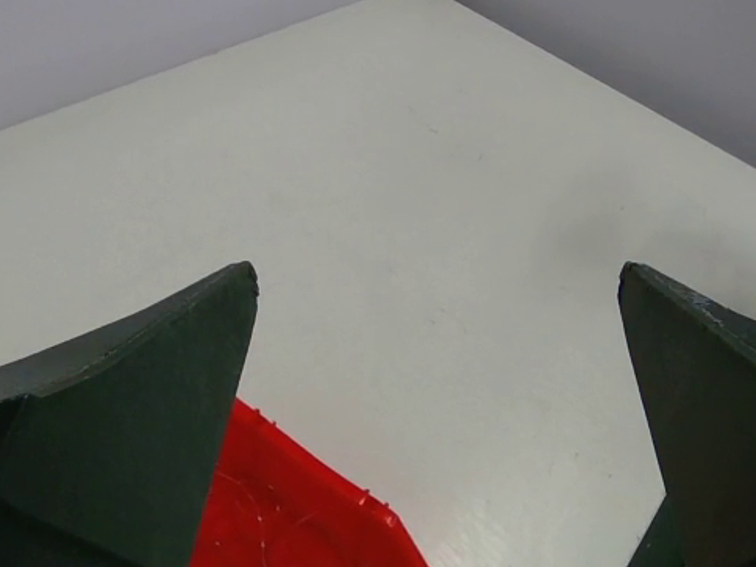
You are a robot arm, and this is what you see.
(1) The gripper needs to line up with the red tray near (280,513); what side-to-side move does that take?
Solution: 4.3 in to the left, more or less.
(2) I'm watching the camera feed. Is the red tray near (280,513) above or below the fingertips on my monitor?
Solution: In the picture, the red tray near (280,513) is below the fingertips.
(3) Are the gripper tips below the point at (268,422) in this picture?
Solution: No.
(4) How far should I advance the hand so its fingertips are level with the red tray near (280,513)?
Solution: 0.7 in from the fingertips.
